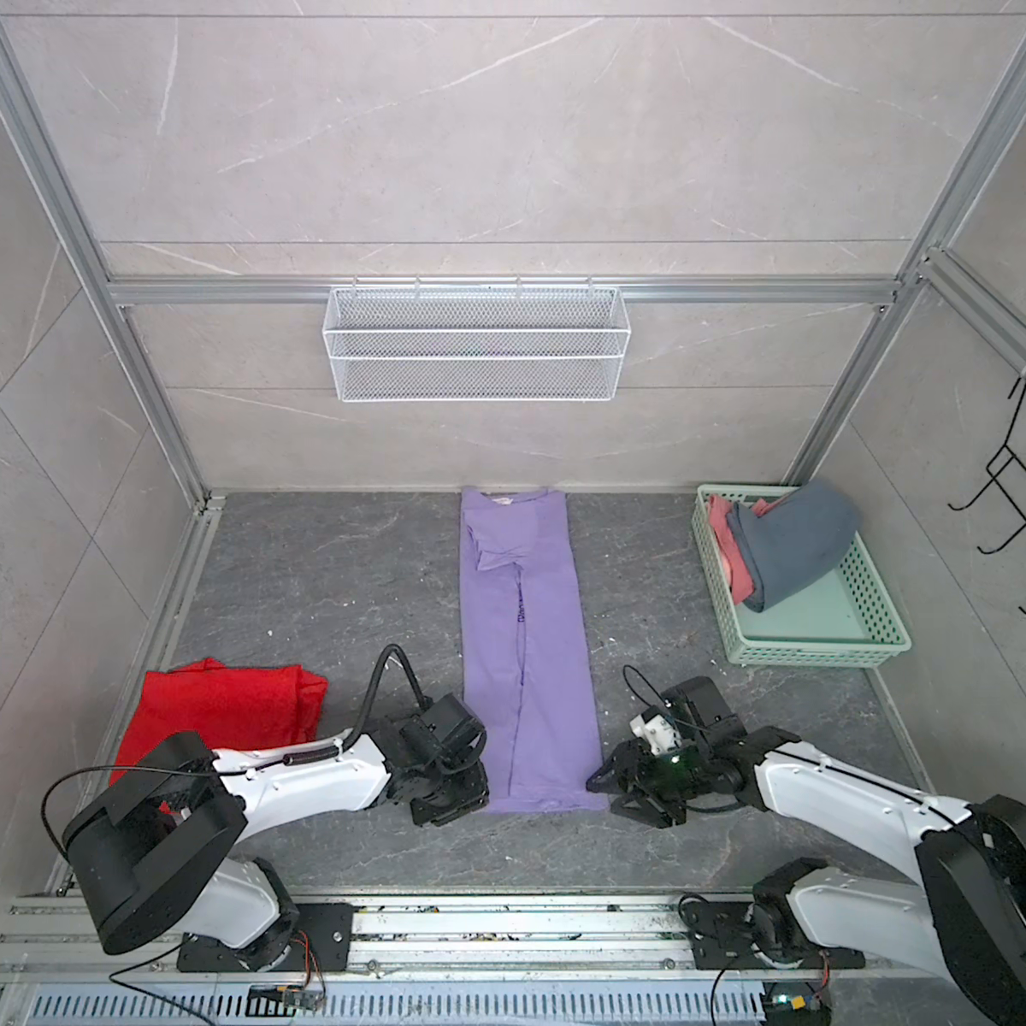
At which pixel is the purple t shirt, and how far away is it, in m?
(532, 698), 0.941 m
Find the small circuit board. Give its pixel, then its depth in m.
(262, 999), 0.736 m
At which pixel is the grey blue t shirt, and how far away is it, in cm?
(797, 544), 101.4 cm
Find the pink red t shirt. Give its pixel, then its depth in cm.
(740, 574), 101.5 cm
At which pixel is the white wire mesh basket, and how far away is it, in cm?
(519, 336), 98.2 cm
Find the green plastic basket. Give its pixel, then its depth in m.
(850, 616), 1.044 m
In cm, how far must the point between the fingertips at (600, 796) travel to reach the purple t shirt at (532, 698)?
16.7
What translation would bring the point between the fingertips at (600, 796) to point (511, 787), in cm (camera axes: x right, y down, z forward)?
-12.0, -0.8, 1.3
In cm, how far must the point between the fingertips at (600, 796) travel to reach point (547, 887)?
13.3
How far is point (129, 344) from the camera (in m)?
0.980
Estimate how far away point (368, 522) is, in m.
1.184
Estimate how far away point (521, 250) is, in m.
0.901
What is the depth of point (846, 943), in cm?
58.6
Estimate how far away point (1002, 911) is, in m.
0.419
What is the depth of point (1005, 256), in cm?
78.8
